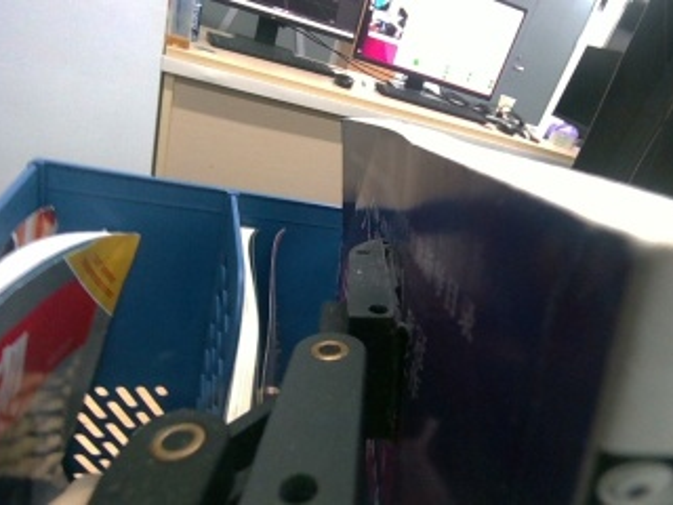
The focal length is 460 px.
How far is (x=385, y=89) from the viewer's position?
161.1 cm

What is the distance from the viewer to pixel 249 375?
14.5 centimetres

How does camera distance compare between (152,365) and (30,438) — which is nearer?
(30,438)

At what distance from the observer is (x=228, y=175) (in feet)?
4.80

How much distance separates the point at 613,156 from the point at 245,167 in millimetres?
1169

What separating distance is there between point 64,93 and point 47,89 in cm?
3.8

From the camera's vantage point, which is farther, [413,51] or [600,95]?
[600,95]

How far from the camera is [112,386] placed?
0.27 m

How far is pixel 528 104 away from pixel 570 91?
250.5 cm

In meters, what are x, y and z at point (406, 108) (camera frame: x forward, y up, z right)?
(1.541, 0.491, 0.241)

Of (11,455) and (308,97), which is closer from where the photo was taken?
(11,455)

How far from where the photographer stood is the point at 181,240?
23.7cm

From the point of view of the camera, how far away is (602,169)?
55.78 inches

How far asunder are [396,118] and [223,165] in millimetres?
570

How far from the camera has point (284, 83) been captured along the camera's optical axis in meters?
1.36

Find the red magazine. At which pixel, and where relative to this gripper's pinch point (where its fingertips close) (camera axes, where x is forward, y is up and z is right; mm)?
[9,356], offset (51, -29, -129)

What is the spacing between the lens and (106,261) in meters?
0.22

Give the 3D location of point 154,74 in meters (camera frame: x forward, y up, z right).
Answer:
(1.240, 0.475, -0.484)
